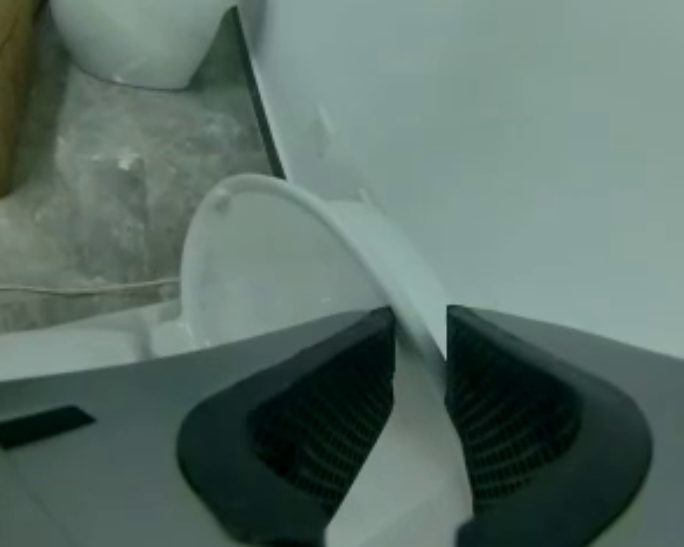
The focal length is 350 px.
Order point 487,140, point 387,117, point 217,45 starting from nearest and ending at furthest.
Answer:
point 487,140
point 387,117
point 217,45

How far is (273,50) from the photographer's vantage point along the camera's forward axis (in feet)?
3.343

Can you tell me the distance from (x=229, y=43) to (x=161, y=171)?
762 mm

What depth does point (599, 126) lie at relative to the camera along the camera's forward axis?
28.0 centimetres

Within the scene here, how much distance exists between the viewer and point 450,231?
1.716ft

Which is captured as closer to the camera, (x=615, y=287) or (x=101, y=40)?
(x=615, y=287)

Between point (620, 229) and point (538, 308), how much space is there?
154 mm

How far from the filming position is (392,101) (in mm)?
563

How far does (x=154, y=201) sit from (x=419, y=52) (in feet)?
2.773

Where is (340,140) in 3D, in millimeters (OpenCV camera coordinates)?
(-10, -289, 747)

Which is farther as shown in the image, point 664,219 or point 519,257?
point 519,257

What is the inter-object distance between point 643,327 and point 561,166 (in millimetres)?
203

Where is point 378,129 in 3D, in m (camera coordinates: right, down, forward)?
(0.062, -0.266, 0.617)

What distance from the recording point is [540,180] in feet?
1.193

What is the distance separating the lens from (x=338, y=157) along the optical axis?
77.2 cm

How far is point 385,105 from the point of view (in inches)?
22.98

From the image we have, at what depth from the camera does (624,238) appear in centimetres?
29.8
